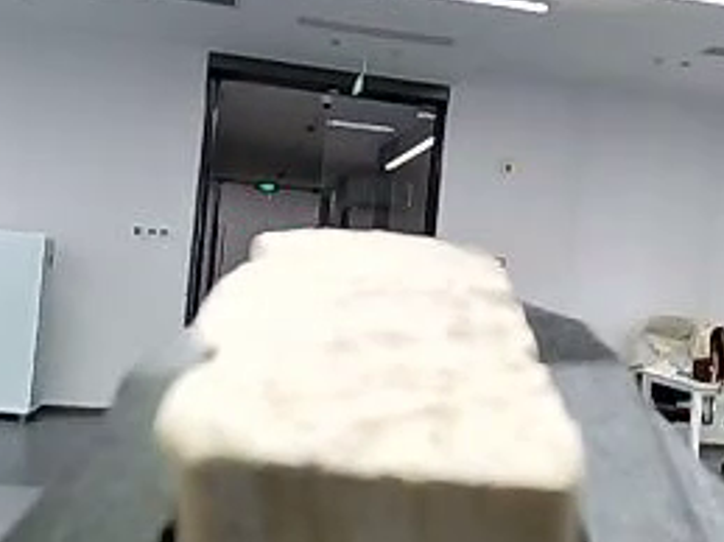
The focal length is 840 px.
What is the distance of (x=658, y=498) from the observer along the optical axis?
0.198 ft

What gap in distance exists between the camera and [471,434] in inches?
2.31

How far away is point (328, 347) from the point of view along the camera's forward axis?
0.068 meters

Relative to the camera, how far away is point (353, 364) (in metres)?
0.066

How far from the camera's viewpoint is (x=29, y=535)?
0.064 m

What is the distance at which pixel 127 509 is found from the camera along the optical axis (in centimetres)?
6.3

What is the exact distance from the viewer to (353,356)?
0.219ft

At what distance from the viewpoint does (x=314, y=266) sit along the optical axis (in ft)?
0.258

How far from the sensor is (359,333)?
0.069 metres
